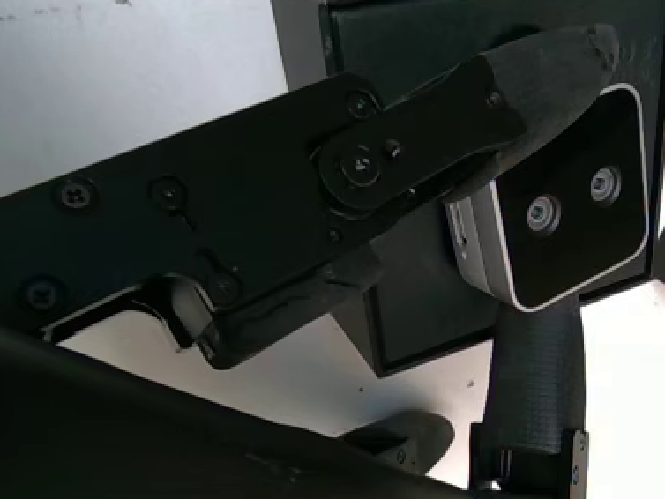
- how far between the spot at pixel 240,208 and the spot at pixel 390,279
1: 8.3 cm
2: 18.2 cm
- 1
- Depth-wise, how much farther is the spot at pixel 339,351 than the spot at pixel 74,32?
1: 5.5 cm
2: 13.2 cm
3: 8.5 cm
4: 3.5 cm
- 1
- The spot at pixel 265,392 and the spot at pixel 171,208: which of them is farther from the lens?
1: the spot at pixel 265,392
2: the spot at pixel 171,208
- 1
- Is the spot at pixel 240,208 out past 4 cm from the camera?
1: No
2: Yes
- 2
